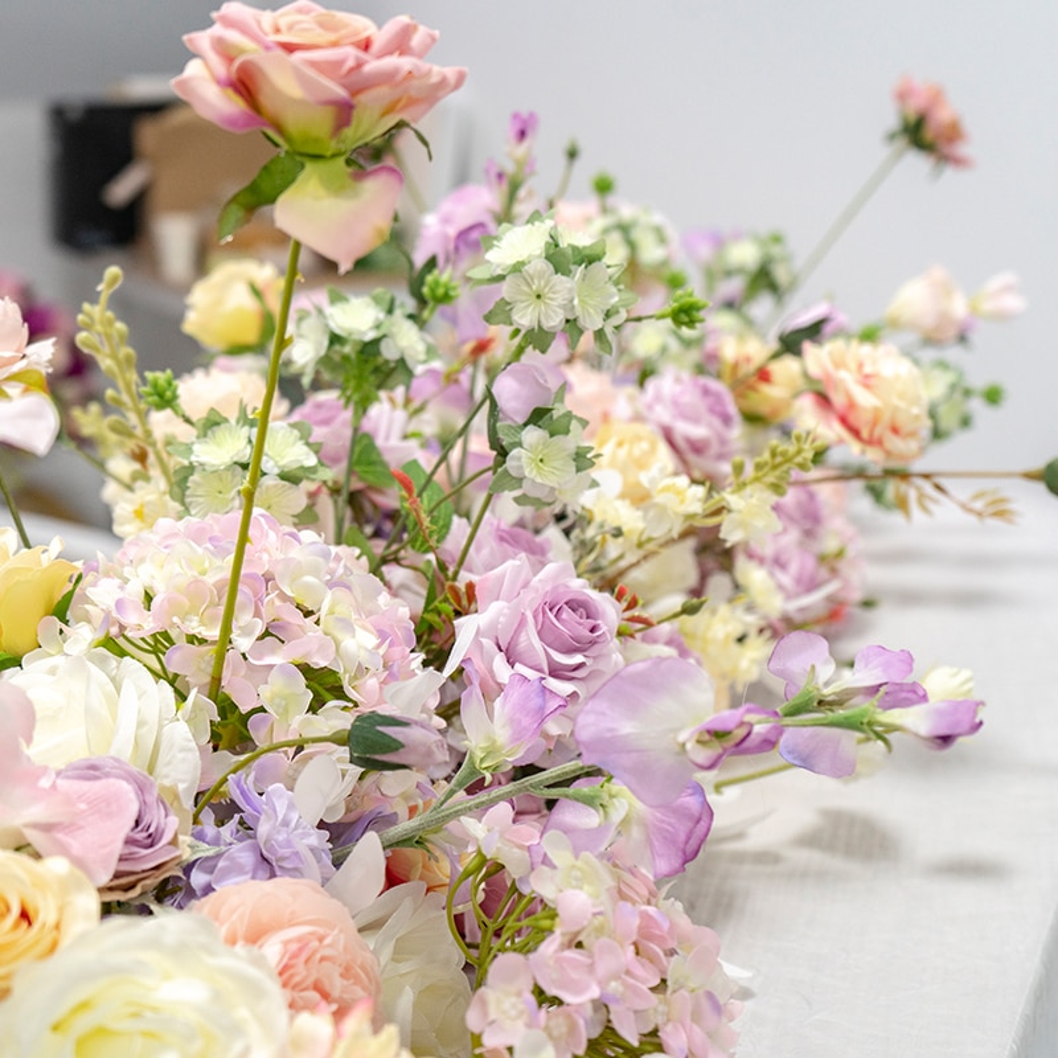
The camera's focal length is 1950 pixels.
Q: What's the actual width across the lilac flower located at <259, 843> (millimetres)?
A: 50 millimeters
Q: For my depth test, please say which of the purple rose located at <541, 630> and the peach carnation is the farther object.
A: the purple rose
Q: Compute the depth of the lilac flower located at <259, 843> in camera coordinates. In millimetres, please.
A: 719 millimeters
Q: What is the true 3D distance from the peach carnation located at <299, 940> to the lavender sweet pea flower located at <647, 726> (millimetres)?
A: 140 millimeters
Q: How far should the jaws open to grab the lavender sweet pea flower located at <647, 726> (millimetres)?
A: 45 millimeters
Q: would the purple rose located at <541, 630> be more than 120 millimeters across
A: no
